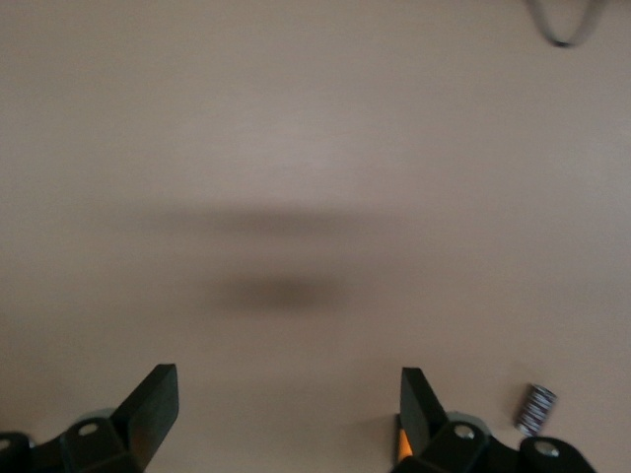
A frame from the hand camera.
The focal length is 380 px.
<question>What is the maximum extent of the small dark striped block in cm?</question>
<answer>6.4</answer>
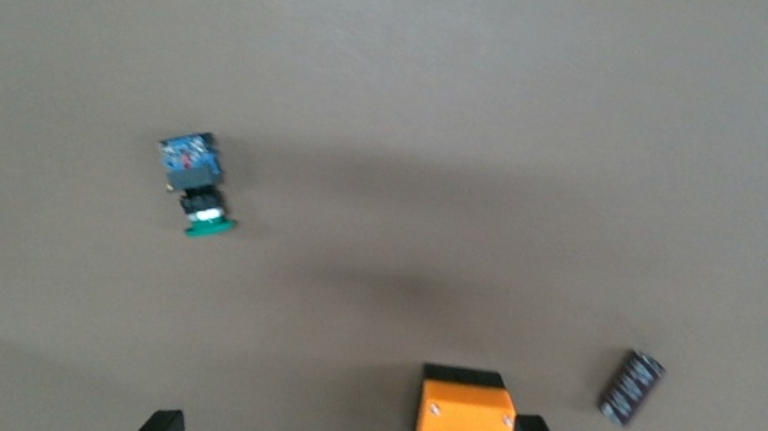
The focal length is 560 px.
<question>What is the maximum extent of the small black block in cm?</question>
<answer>6.4</answer>
